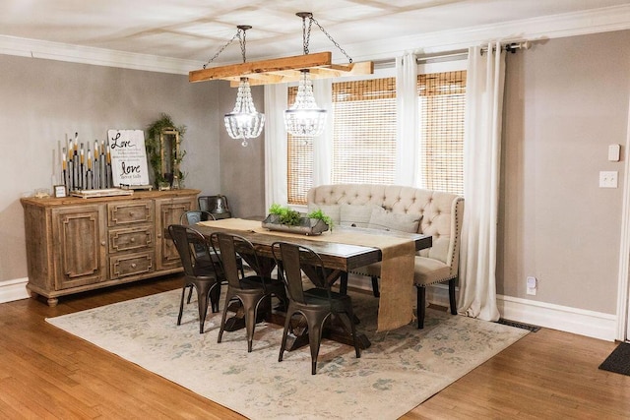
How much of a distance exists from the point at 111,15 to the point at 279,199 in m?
2.76

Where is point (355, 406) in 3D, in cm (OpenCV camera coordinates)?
(23, 111, 316)

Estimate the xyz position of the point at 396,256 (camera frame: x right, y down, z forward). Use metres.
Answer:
(0.58, 0.33, 4.00)

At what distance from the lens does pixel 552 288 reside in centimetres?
455

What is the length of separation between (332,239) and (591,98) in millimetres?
2223

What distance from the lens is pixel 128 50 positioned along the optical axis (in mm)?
5793

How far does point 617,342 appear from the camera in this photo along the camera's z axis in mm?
4211

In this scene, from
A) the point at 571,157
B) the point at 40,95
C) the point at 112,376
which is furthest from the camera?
the point at 40,95

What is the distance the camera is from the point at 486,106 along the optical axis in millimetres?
4668

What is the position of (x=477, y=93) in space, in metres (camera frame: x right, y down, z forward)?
(1.36, -0.97, 4.71)

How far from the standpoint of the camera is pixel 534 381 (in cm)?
352

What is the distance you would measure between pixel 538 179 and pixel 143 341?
3344mm

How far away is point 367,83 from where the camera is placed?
559cm

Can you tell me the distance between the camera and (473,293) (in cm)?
486

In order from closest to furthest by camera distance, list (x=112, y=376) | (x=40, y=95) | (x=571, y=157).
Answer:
(x=112, y=376)
(x=571, y=157)
(x=40, y=95)

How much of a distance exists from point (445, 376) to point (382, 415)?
702 mm

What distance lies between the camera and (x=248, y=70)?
4023 millimetres

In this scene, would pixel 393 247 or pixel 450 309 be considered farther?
pixel 450 309

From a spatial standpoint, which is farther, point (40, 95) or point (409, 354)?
point (40, 95)

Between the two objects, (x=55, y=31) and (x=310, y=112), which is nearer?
(x=310, y=112)

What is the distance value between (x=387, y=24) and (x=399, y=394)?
9.42ft

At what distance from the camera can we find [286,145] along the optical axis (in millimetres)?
6312

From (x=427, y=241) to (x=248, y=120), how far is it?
164 cm
